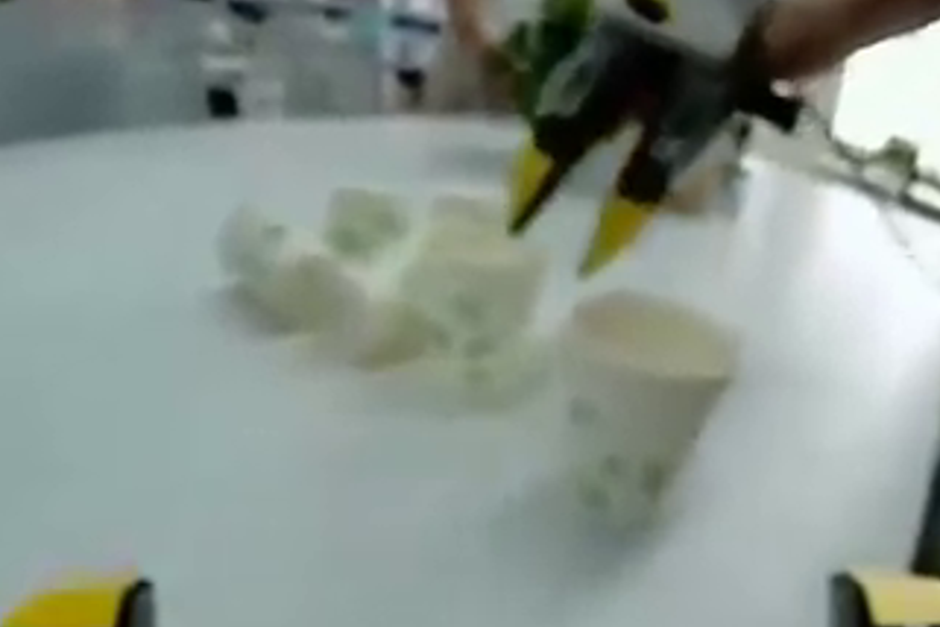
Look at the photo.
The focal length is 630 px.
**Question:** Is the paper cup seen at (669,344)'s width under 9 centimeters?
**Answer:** Yes

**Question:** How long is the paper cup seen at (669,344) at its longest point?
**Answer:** 9.0 centimeters

